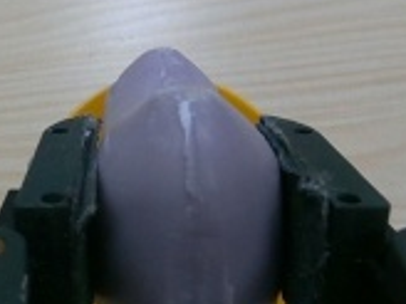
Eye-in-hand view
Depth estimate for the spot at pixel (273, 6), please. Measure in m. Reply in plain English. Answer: Roughly 0.276 m from the viewpoint.
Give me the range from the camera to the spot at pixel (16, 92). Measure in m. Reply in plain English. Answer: I'd estimate 0.227 m.
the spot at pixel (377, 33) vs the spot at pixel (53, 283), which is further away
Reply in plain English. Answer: It's the spot at pixel (377, 33).
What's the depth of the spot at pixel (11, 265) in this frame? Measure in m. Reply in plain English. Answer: Around 0.065 m.
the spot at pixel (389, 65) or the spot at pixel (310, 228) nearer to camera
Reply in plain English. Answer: That would be the spot at pixel (310, 228).
